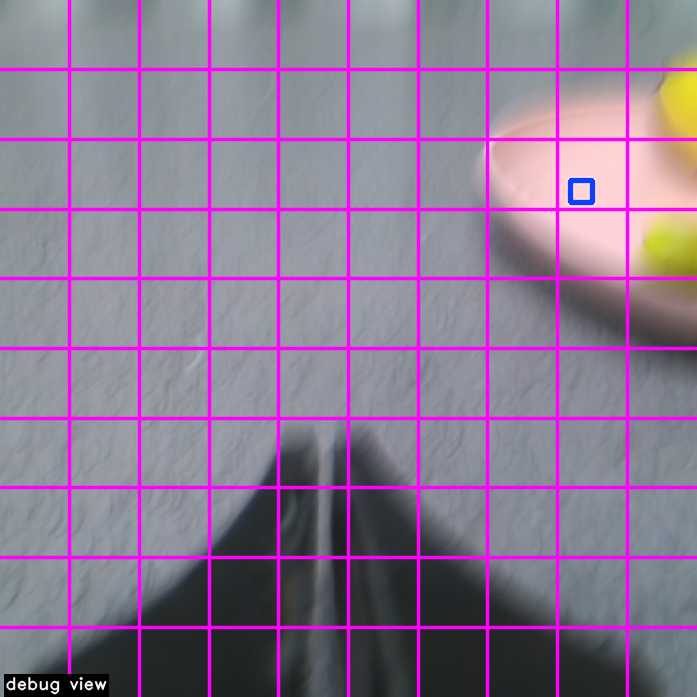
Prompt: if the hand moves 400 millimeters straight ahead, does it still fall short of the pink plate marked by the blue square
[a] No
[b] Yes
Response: [a]

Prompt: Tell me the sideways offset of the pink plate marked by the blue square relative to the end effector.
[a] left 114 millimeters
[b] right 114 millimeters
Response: [b]

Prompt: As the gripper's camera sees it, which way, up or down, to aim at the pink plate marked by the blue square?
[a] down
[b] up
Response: [b]

